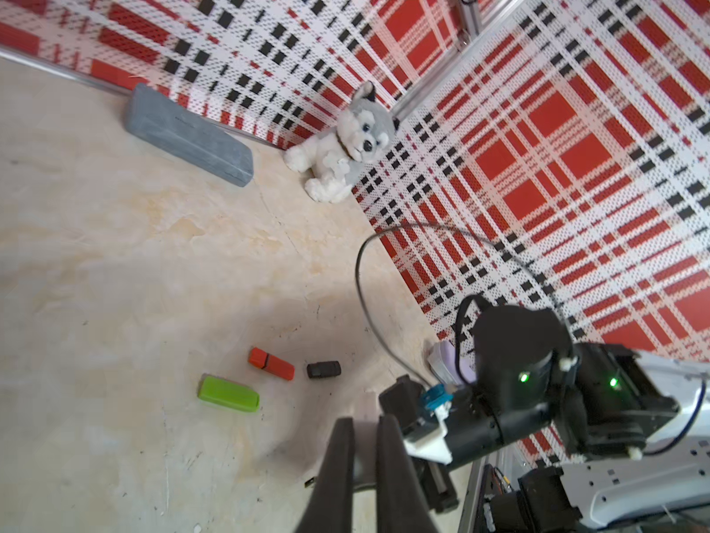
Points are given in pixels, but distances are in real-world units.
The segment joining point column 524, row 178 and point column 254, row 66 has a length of 62.0 centimeters.
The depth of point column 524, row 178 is 70.2 centimeters.
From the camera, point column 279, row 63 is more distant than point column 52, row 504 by 35.5 centimeters.
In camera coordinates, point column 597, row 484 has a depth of 40.1 centimeters.
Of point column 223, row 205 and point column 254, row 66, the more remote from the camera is point column 254, row 66.
